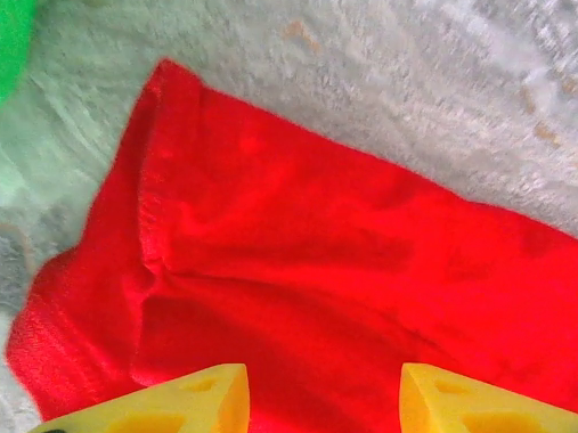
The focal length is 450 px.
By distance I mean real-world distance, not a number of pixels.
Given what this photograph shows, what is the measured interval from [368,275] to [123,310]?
0.089 metres

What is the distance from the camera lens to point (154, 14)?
0.160m

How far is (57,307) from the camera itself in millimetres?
157

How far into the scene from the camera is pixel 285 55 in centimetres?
15.9

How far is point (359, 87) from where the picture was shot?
159 mm

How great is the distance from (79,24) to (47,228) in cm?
7.4

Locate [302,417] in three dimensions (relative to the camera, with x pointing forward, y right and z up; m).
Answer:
(0.162, 0.005, -0.073)

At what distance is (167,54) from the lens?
0.528ft

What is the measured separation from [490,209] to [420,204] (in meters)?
0.027

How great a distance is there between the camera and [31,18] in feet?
0.498

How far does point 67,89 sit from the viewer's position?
0.163m

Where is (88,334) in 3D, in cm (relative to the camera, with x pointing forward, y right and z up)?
(16.1, -7.1, -4.2)

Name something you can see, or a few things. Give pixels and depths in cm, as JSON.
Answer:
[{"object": "red cloth", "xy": [346, 242], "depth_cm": 16.0}]

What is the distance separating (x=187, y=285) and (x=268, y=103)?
0.236ft

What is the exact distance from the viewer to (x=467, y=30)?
0.156 meters
